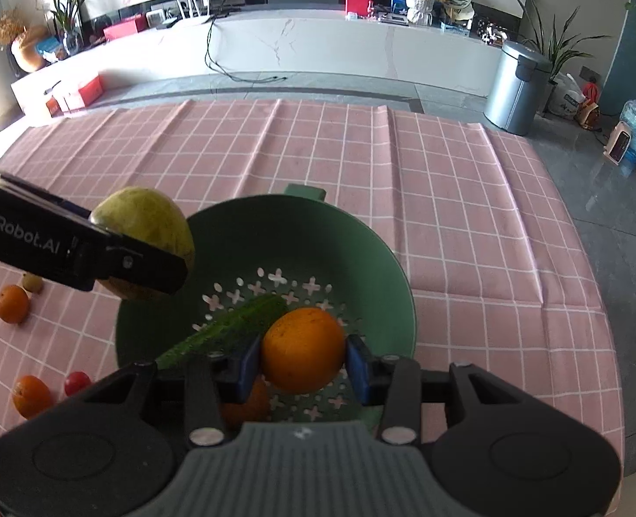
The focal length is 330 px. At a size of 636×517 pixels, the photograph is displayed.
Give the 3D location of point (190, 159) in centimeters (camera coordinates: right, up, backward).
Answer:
(-17.1, 13.5, -40.7)

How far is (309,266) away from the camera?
0.937 ft

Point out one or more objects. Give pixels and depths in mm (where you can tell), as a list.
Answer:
- bin (516,87): 1060 mm
- orange (302,350): 122 mm
- pear (147,228): 138 mm
- cucumber (230,327): 200 mm
- small red fruit (77,383)
- white marble counter (309,48): 1363 mm

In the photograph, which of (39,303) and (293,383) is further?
(39,303)

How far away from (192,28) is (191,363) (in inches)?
69.83

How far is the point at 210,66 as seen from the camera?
144.5cm

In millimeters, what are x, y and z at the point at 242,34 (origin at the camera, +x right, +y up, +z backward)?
(-359, 1103, -1306)

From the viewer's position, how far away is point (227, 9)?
136.0 cm

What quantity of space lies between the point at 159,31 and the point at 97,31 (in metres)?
0.709

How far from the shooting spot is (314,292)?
0.288m

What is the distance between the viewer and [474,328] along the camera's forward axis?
0.271m

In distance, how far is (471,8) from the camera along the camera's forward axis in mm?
1163

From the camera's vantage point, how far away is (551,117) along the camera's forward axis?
1432 mm

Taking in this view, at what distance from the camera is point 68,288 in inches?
11.24

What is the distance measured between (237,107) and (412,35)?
4.117 ft

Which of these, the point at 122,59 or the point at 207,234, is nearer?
the point at 207,234

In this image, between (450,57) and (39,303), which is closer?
(39,303)

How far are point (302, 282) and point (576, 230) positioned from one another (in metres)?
0.388
